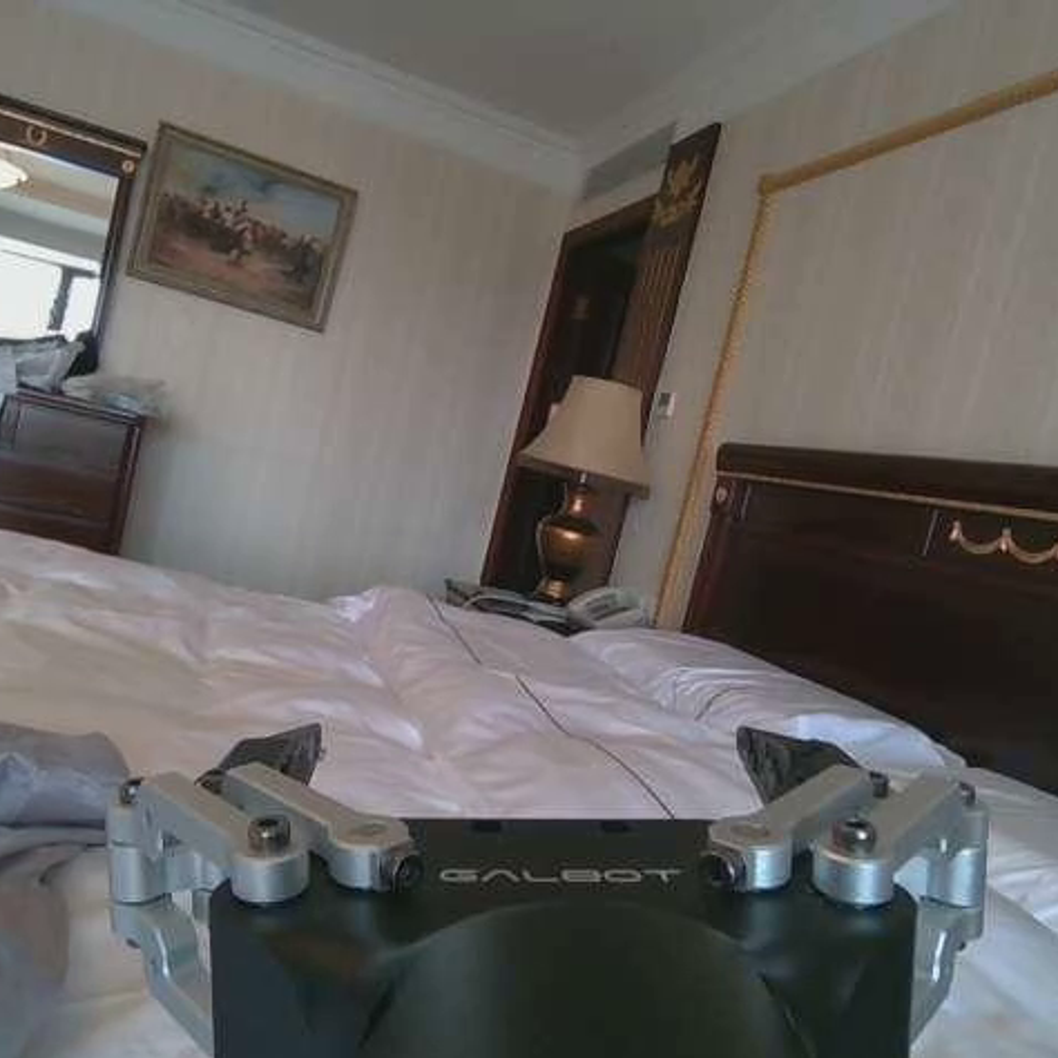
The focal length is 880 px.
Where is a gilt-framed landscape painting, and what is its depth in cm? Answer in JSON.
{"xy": [246, 233], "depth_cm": 360.3}
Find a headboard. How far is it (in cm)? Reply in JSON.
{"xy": [1021, 608], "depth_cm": 152.5}
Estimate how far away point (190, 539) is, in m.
3.723
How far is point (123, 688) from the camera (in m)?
1.023
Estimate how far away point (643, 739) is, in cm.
110.1
